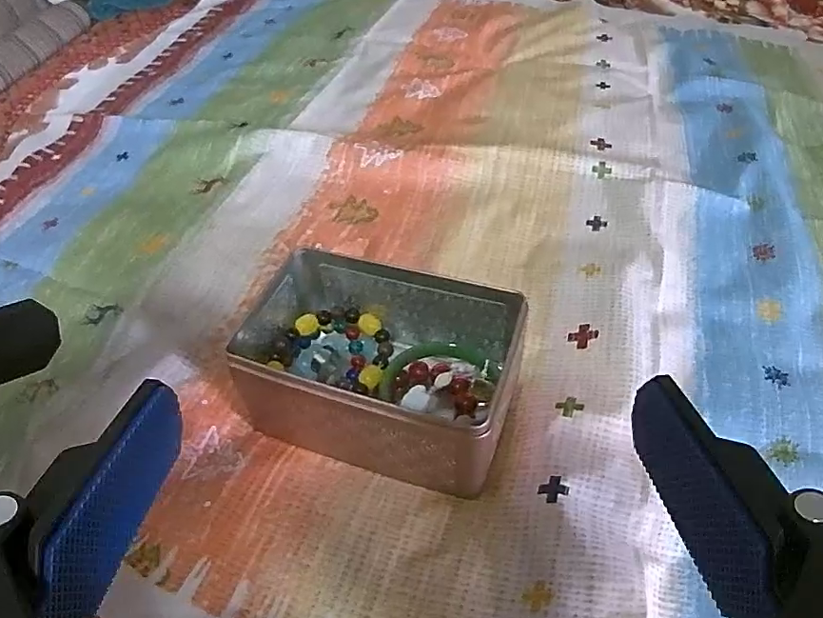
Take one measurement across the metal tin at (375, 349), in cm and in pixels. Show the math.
True size ≈ 11.2 cm
Edge pixels: (348, 462), (396, 268)
Size in the image = √((396 - 348)² + (462 - 268)²) = 200 px
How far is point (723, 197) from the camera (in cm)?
44.3
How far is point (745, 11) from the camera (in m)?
0.771
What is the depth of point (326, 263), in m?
0.347
